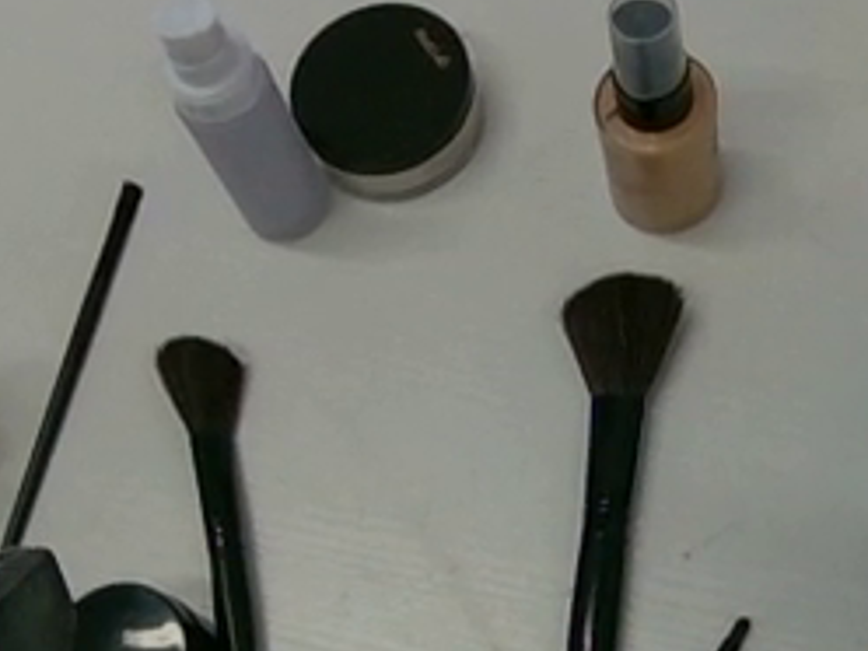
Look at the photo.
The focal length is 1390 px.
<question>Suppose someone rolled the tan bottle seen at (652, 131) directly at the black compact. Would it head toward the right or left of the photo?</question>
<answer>left</answer>
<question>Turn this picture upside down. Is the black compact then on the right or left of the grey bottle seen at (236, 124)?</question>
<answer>left</answer>
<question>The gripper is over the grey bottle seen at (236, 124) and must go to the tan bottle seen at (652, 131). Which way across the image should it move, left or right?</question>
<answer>right</answer>
